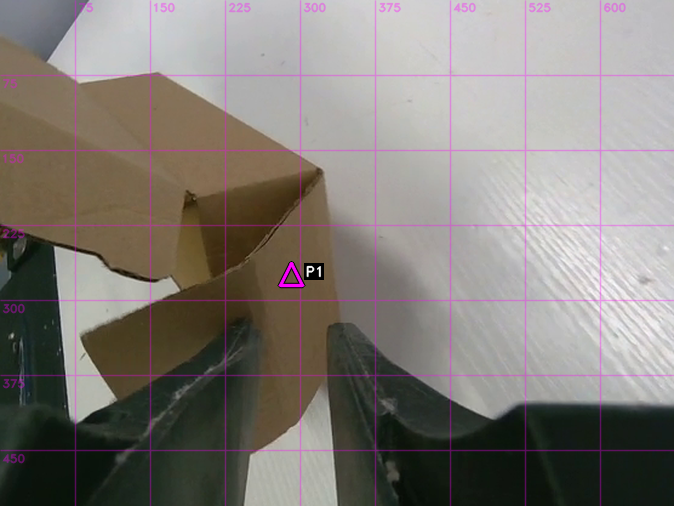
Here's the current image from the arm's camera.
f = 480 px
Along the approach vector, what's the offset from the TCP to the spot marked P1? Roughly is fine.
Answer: Approx. 20 millimetres.
